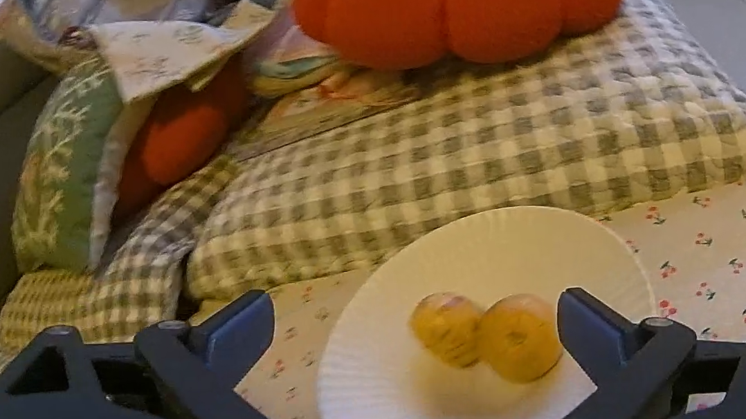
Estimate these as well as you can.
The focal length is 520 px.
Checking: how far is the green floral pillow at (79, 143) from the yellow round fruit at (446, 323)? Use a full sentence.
The direct distance between the green floral pillow at (79, 143) and the yellow round fruit at (446, 323) works out to 0.507 metres.
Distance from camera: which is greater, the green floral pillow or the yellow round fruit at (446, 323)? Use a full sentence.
Ranking the green floral pillow and the yellow round fruit at (446, 323) by depth, the farther comes out as the green floral pillow.
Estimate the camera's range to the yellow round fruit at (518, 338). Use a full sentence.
Along the camera's viewing axis, the yellow round fruit at (518, 338) is 0.275 metres out.
